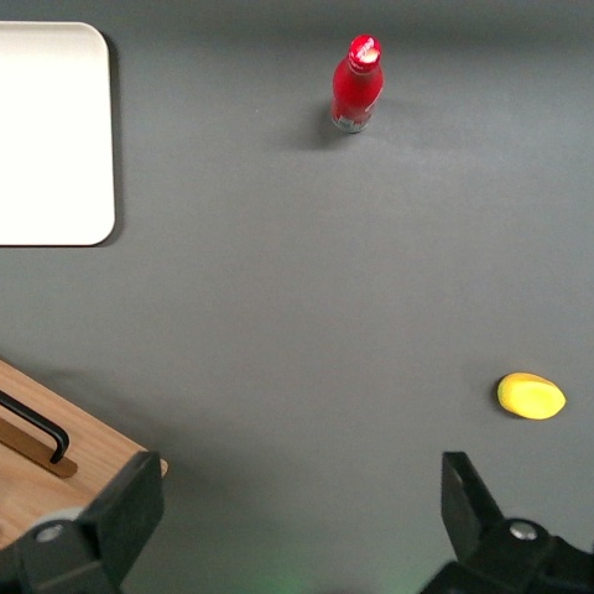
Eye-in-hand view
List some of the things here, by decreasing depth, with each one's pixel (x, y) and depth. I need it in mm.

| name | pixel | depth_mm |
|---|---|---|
| yellow lemon | [531, 396] | 602 |
| red bottle | [358, 79] | 456 |

